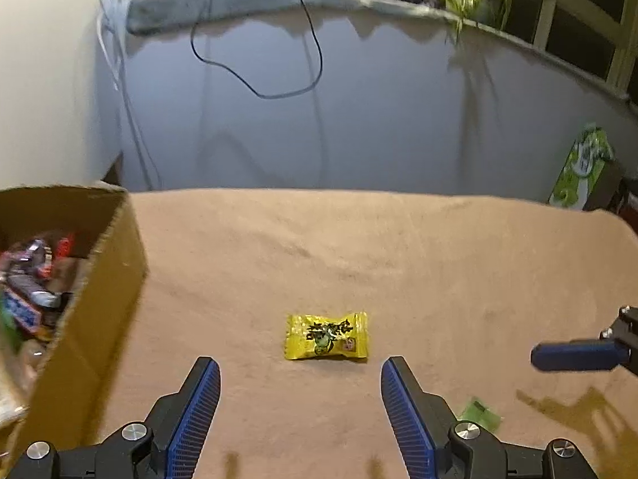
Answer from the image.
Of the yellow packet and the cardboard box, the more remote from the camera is the yellow packet.
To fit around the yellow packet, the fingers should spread 2.2 cm.
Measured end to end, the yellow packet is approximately 4.7 cm.
